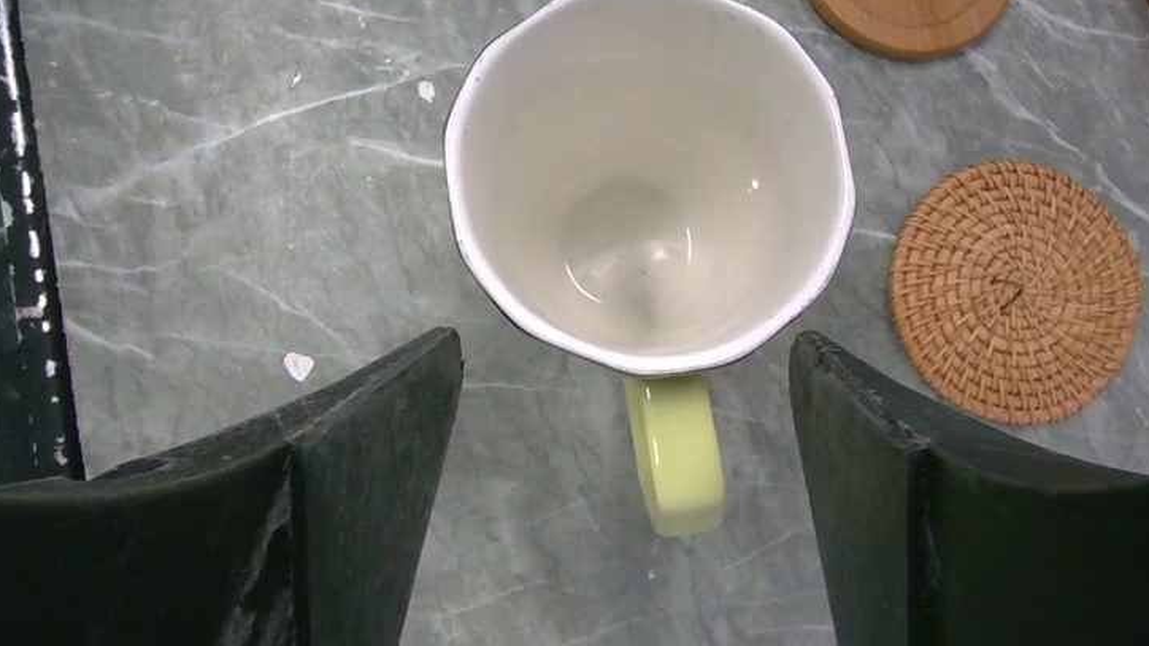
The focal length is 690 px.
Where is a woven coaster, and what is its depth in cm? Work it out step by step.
Pixel: (1014, 265)
Edges: (894, 256), (1133, 327)
Apparent size = √((1133 - 894)² + (327 - 256)²) = 249 px
Physical size ≈ 9.6 cm
Distance from the camera = focal length × physical size / apparent size = 690 × 9.6 / 249 = 26.6 cm
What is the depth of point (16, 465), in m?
0.222
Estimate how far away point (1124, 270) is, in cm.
26.0
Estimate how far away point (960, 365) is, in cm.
25.0
